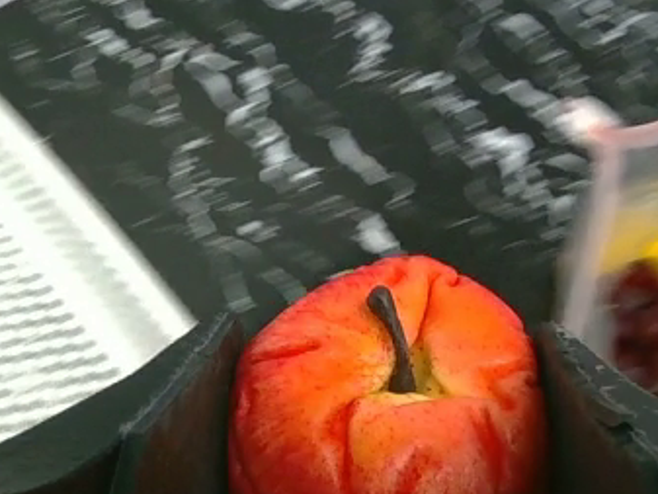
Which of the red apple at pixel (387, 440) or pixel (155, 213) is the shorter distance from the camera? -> the red apple at pixel (387, 440)
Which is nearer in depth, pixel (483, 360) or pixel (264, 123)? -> pixel (483, 360)
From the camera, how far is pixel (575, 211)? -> about 52.7 centimetres
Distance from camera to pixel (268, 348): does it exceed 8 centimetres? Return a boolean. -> true
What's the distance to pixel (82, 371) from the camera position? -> about 46.0 centimetres
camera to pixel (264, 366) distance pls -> about 12.5 centimetres
